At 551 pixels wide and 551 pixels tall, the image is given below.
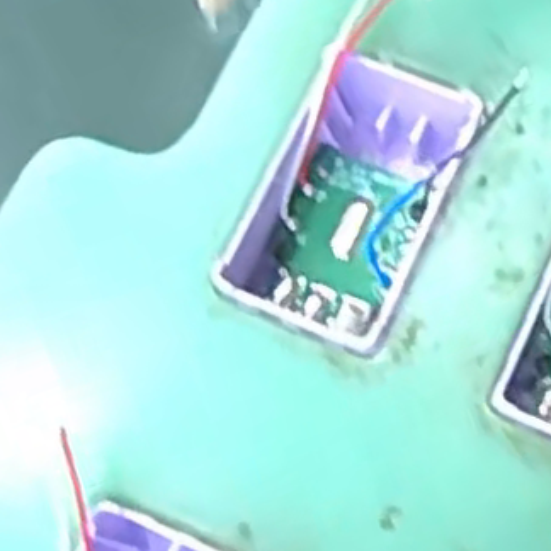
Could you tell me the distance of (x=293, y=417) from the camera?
0.115 meters

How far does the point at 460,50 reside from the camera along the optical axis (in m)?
0.125

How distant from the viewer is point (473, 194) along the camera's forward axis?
120 millimetres

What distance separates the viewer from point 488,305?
116mm

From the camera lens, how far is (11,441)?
119 millimetres

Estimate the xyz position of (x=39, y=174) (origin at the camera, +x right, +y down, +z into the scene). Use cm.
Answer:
(-2.6, -1.1, 12.9)

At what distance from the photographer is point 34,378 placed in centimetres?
12.0

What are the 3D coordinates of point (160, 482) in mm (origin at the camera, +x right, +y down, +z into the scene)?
(-12, 21, 115)

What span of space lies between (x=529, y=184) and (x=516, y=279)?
1.1 centimetres

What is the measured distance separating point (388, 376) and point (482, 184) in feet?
0.077

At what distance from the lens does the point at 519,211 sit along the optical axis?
0.119 m

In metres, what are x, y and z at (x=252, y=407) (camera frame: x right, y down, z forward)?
(-0.002, 0.014, 0.116)

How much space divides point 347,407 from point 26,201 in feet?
0.141

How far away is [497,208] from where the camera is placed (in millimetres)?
119

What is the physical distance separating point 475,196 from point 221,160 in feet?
0.092

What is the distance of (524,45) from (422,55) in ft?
0.038

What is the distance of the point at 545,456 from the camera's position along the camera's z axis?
0.362 ft
